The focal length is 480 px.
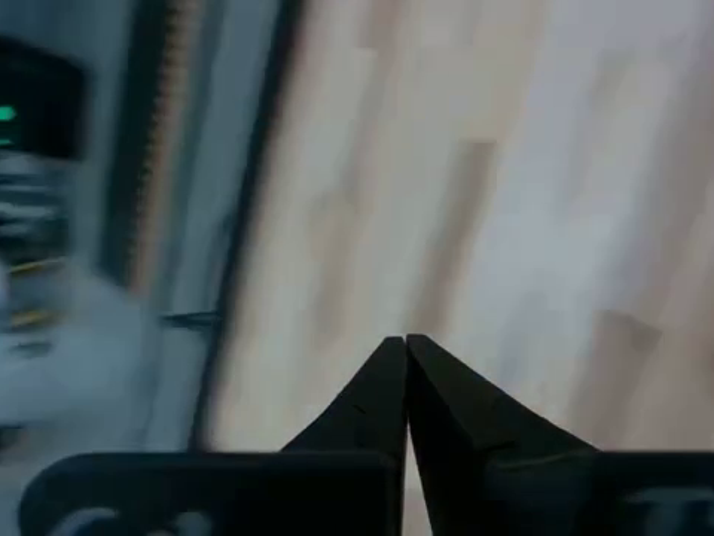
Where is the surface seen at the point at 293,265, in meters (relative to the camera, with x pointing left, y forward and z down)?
(0.059, 0.453, -0.002)

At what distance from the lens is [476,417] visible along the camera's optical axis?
0.220ft

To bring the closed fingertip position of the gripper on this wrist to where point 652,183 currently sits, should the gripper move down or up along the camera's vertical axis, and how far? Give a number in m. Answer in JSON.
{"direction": "up", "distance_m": 0.070}

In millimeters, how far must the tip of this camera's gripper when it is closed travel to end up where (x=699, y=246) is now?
243

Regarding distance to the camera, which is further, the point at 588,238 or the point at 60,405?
the point at 60,405

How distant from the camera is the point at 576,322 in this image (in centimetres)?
30.6

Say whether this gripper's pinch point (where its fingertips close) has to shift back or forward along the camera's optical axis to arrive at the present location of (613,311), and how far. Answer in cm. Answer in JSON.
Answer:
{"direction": "forward", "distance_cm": 18.4}

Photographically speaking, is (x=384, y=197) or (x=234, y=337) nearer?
(x=384, y=197)

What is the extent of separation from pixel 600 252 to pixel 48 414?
9.986 feet

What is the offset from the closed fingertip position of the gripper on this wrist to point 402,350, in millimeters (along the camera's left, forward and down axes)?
(1, -13, -4)

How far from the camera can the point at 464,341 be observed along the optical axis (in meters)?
0.351

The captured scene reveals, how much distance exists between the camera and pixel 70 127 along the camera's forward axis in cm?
224.3

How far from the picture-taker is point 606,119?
0.295 m

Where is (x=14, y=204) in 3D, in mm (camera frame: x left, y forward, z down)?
(1751, 2445, -323)

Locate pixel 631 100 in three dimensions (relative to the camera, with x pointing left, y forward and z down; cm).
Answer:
(-16.5, 28.7, -10.0)

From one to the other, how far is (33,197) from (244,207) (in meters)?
2.510

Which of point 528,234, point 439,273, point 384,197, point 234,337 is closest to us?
point 528,234

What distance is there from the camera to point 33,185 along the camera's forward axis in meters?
2.420

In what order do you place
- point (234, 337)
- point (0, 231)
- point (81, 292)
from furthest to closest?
point (0, 231) > point (81, 292) > point (234, 337)

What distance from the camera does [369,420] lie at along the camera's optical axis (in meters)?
0.066

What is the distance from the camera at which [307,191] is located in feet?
1.451

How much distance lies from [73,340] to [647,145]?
107.13 inches

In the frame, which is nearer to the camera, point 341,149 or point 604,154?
point 604,154

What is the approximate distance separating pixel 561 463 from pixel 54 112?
267.3 centimetres

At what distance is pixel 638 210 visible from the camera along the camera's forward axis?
28.5 centimetres

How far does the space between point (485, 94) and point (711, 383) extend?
229 mm

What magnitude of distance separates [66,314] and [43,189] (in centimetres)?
64.7
